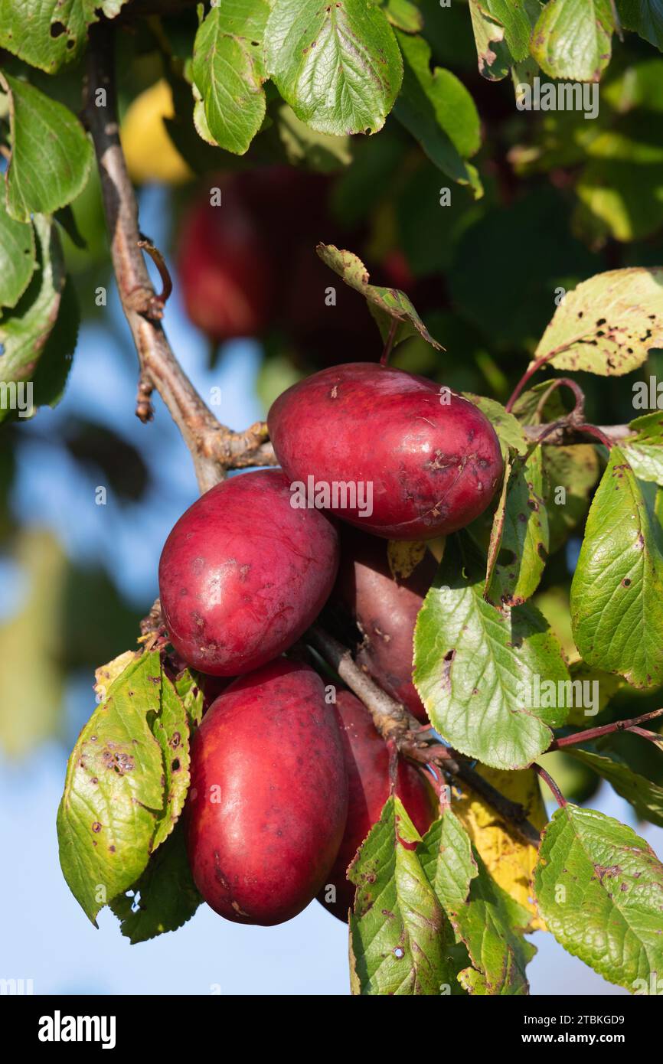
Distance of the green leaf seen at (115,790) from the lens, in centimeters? 33.0 centimeters
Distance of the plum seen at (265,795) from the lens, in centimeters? 32.9 centimeters
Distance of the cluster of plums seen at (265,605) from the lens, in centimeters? 33.0 centimeters
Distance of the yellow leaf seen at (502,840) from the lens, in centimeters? 36.4 centimeters
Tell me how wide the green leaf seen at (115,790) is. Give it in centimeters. 2.3 centimeters
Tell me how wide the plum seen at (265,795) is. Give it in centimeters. 3.1 centimeters
